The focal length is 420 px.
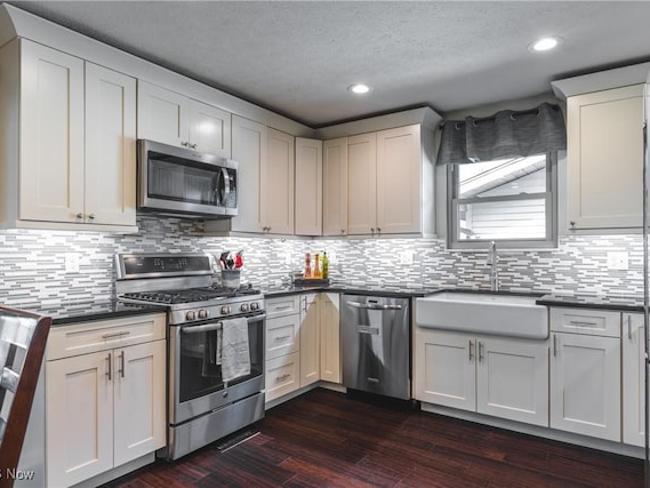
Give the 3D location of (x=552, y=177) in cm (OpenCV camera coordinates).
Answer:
(179, -52, 324)

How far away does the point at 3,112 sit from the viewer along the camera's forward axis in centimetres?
220

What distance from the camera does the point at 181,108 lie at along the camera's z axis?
2875 millimetres

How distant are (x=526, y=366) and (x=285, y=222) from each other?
86.4 inches

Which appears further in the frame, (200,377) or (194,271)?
(194,271)

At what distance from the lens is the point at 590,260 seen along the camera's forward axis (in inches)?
119

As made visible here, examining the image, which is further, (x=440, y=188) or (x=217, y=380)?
(x=440, y=188)

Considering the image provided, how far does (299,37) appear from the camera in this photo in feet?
7.86

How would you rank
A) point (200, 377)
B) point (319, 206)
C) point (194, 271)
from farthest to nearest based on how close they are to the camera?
point (319, 206), point (194, 271), point (200, 377)

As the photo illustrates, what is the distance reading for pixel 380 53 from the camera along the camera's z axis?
2.59 m

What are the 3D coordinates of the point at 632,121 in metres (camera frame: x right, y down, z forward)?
(1.98, -0.79, 2.63)

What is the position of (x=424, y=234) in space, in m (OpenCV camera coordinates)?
(0.84, -0.08, 3.49)

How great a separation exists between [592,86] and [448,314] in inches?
72.3

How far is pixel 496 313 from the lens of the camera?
110 inches

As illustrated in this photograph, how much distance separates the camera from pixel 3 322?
0.96m

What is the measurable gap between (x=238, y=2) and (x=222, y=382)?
2.20 meters

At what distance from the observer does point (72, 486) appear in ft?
6.86

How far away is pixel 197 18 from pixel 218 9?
0.17 meters

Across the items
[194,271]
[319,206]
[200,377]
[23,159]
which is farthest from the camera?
[319,206]

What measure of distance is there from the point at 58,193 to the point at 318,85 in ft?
6.07

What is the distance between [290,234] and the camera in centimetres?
377

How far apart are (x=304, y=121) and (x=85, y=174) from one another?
2164mm

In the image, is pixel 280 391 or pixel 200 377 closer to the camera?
pixel 200 377
